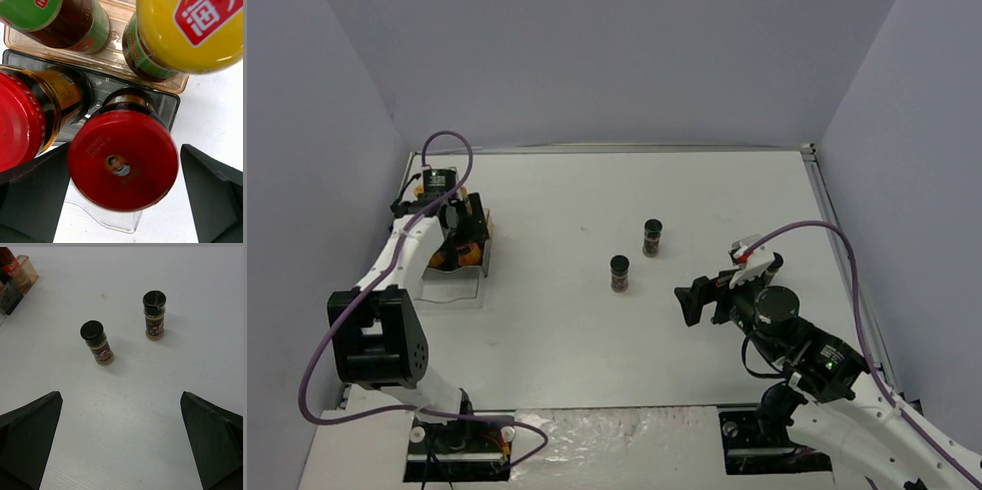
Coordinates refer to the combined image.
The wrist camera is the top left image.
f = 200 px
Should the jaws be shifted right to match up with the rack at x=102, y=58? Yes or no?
No.
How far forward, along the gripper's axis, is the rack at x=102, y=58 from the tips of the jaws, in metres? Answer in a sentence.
The approach depth from the fingertips to the rack at x=102, y=58 is about 0.099 metres.
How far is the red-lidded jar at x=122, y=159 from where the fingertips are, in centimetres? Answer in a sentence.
Measured at the fingertips, my distance to the red-lidded jar at x=122, y=159 is 3.9 centimetres.
